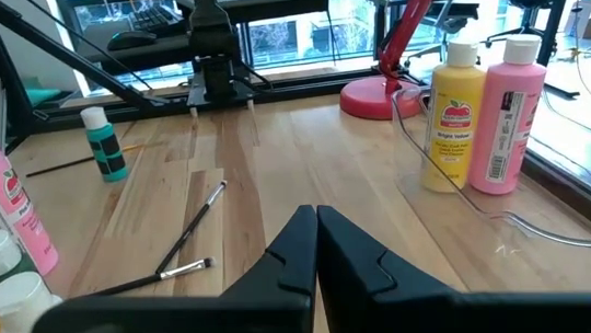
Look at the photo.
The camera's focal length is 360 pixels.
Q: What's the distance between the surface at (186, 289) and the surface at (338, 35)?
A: About 134.9 inches
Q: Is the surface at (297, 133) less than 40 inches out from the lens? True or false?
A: True
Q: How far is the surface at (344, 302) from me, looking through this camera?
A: About 2.9 inches
